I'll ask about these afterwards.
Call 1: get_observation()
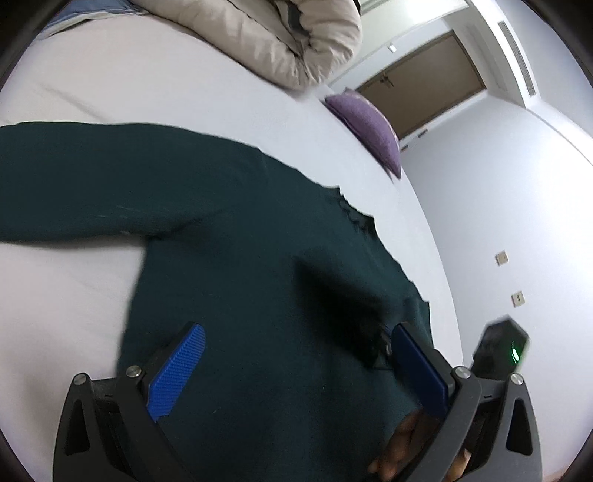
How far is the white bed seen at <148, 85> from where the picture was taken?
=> 17.7 cm
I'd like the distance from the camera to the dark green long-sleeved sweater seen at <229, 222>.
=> 18.5 cm
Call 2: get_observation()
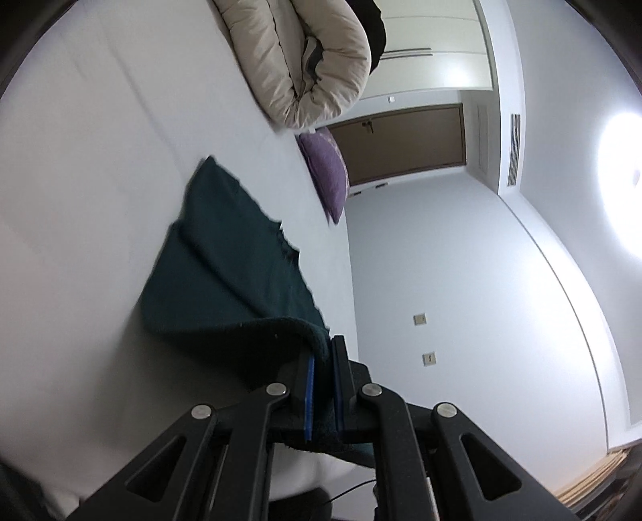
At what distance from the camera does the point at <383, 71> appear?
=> 182.9 cm
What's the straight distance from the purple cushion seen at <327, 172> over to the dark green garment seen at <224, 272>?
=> 76.7 cm
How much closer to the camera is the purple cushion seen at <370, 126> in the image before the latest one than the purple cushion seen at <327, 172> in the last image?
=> 23.4 cm
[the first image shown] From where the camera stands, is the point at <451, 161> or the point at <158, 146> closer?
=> The point at <158, 146>
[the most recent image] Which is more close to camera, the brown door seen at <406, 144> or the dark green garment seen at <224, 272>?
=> The dark green garment
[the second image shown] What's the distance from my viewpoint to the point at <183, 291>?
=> 20.6 cm
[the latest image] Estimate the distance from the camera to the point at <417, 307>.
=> 179.3 cm
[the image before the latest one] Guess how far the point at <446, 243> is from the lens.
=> 154.3 cm
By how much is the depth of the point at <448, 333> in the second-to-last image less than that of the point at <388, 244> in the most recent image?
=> 168.6 cm
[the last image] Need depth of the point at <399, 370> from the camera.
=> 154.1 cm
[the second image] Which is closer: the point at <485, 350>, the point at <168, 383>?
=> The point at <168, 383>
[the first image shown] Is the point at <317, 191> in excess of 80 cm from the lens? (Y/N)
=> N
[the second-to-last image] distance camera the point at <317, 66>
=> 38.3 cm
